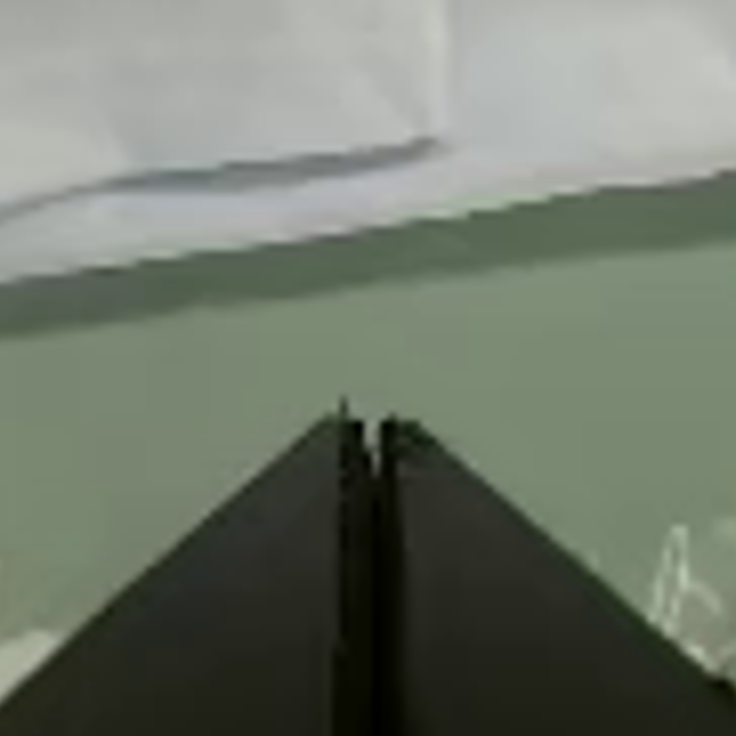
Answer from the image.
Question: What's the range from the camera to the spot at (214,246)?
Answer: 322 mm

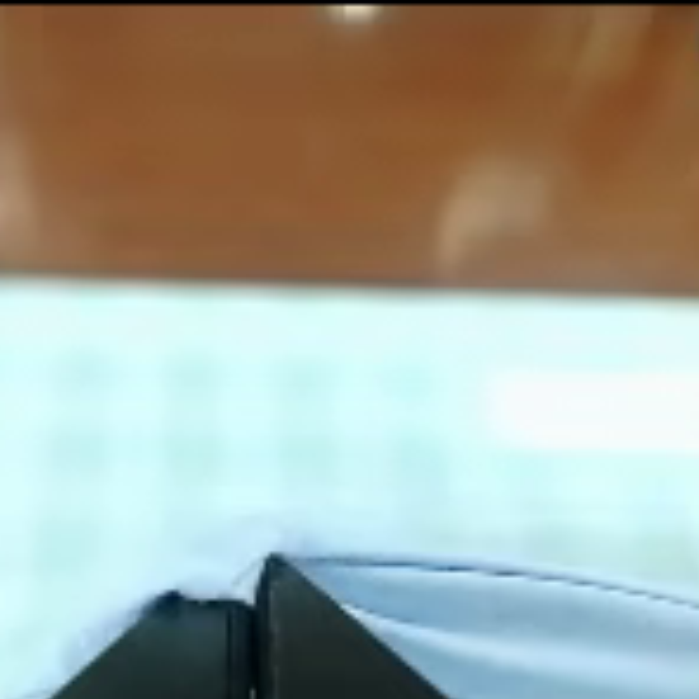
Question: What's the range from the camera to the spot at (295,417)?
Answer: 761 mm

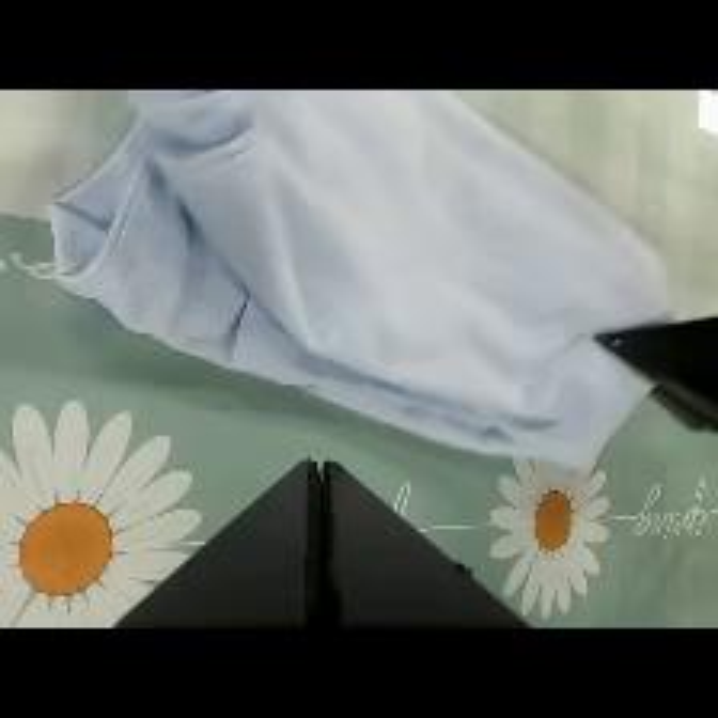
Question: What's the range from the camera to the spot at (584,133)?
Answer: 513 mm

